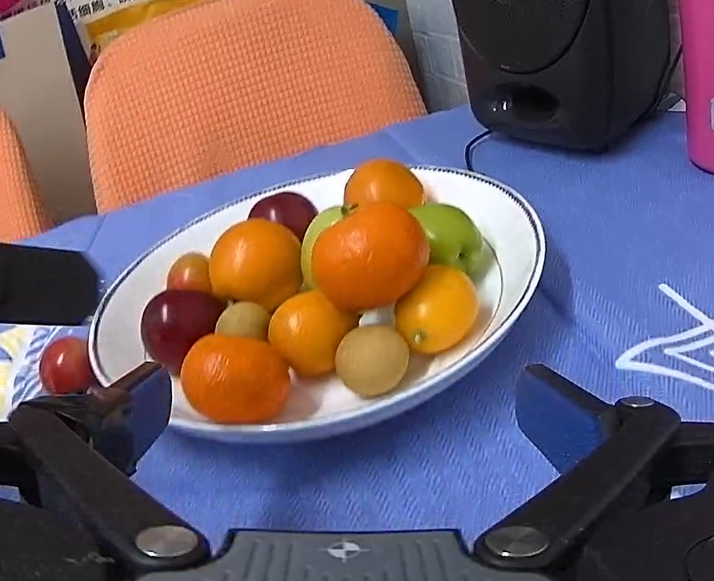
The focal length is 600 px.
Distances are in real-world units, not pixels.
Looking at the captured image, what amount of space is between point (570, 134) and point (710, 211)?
111 mm

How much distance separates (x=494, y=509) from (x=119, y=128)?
0.55m

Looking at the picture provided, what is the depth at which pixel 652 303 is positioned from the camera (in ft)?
0.76

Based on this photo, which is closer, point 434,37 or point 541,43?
point 541,43

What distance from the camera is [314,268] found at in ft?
0.71

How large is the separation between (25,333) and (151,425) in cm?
25.6

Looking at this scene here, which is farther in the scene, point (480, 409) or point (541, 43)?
point (541, 43)

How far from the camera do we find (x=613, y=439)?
0.08 m

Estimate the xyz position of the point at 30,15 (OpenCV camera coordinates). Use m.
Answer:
(-0.495, -0.402, 0.737)

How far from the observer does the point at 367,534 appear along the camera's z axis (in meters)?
0.06

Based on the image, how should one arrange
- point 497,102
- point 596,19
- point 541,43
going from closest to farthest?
point 596,19, point 541,43, point 497,102

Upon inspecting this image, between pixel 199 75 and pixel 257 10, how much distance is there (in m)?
0.09

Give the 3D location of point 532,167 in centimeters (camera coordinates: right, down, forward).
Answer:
(11.4, -7.8, 37.2)

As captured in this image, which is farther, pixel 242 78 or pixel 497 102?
pixel 242 78

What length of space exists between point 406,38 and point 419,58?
0.05 meters

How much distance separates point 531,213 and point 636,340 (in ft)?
0.24

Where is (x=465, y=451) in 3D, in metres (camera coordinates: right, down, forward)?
(0.036, 0.054, 0.192)

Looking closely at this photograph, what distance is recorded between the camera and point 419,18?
3.196 feet

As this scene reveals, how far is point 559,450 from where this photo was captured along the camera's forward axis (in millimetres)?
117

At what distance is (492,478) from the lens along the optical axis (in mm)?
180

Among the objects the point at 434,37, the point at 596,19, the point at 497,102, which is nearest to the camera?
the point at 596,19

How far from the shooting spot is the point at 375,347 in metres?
0.21

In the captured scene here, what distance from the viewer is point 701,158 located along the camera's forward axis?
30.8cm
